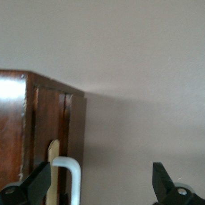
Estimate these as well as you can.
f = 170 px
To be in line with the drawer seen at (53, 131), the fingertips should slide 6 cm left.
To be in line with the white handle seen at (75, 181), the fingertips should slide 3 cm left.
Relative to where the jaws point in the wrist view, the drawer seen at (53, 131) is 3 cm up.
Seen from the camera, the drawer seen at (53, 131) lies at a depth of 20 cm.
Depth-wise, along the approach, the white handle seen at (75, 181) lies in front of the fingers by 3 cm.
